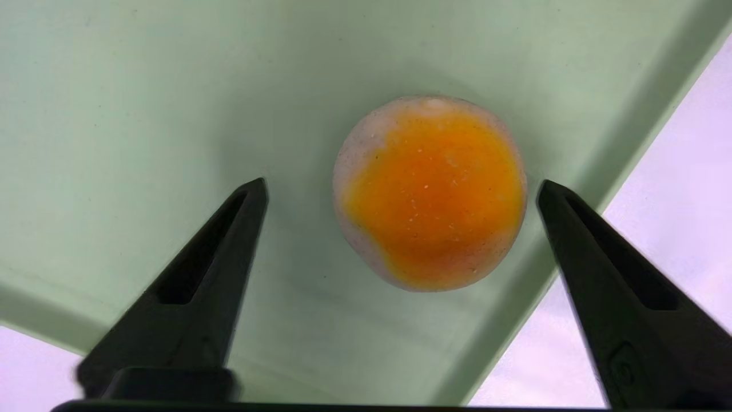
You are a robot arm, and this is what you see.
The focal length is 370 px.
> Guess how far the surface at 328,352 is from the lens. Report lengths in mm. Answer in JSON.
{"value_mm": 162}
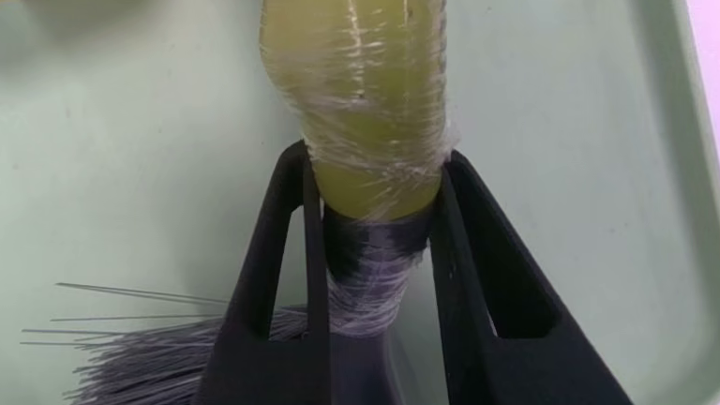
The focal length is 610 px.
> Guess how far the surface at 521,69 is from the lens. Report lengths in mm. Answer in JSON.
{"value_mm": 158}
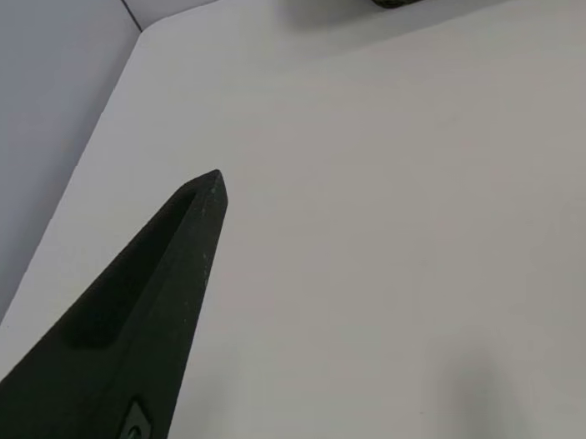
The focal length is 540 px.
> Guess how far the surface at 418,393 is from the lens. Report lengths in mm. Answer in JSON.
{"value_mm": 203}
